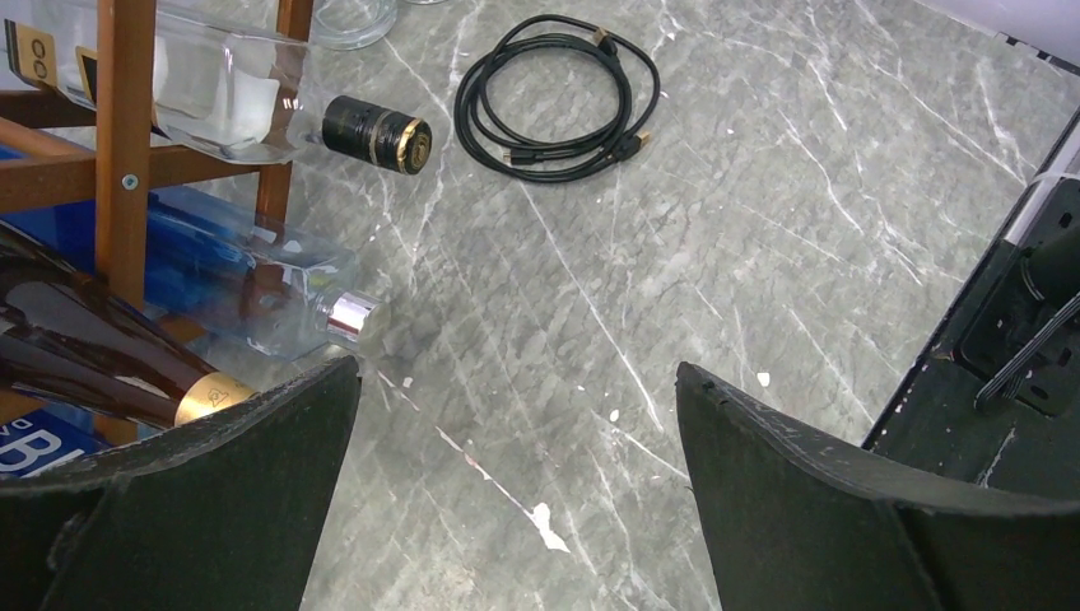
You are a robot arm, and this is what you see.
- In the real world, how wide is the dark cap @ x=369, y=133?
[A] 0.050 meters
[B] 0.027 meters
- B
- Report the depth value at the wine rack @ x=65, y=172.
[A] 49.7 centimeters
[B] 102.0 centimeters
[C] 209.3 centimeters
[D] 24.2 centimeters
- D
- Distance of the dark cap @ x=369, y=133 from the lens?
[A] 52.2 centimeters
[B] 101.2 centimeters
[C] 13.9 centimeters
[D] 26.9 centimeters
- D
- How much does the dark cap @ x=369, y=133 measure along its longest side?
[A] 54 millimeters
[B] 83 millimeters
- A
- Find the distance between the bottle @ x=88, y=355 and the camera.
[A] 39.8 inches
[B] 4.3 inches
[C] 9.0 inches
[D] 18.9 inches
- C
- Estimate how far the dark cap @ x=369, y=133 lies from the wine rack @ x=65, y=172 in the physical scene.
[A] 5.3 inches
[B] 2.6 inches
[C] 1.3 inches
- A
